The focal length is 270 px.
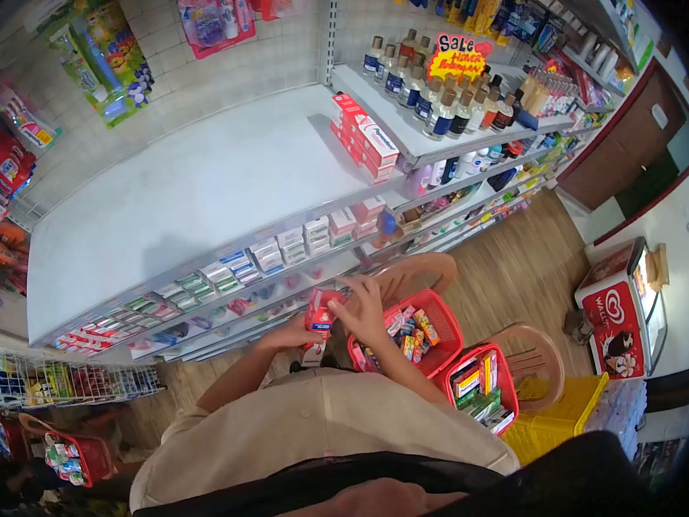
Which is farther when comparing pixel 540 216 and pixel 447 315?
pixel 540 216

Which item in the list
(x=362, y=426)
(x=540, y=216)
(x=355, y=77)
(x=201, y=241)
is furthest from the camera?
(x=540, y=216)

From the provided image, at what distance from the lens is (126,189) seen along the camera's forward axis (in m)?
0.385

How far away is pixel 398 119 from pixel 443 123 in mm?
92

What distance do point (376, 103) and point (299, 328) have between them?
47.4cm

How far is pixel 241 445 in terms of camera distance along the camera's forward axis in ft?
0.665

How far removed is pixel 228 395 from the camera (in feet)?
1.280

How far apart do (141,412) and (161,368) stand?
1.251 ft

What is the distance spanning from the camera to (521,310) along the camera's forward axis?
1565mm

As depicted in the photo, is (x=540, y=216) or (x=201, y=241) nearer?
(x=201, y=241)

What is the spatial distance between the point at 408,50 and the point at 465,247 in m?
1.472

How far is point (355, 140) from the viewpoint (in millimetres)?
408

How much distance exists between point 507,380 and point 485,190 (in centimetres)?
76.2

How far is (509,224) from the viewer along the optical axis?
1.835 meters

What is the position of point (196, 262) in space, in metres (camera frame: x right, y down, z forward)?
(-0.221, 0.006, 0.354)

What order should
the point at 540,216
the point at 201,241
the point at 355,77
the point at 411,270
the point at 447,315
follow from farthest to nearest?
the point at 540,216 > the point at 447,315 > the point at 411,270 > the point at 355,77 > the point at 201,241

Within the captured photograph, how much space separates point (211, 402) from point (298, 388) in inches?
7.74

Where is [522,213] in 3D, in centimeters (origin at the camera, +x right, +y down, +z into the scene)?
(158.4, -38.6, 194.2)

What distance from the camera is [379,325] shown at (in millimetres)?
483

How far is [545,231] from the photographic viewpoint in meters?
1.859

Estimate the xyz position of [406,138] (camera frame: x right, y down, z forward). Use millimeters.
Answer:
(114, -212, 430)

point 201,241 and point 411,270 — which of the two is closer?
point 201,241

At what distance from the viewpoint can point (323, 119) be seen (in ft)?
1.598
